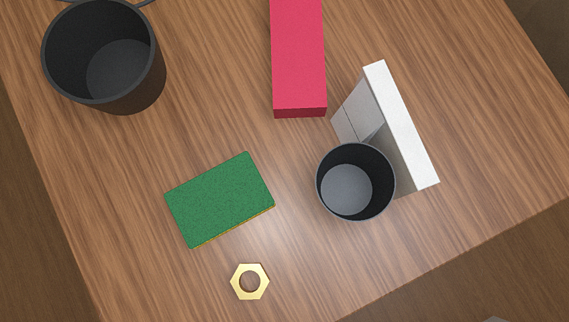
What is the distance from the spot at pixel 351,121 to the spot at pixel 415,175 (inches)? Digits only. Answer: 3.9
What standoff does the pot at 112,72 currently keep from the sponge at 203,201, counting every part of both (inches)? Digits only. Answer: 4.3
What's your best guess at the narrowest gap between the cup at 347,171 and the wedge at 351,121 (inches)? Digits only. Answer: 0.4
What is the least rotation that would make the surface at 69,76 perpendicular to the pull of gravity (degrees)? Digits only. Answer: 82
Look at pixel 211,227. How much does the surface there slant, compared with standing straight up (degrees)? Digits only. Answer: 90
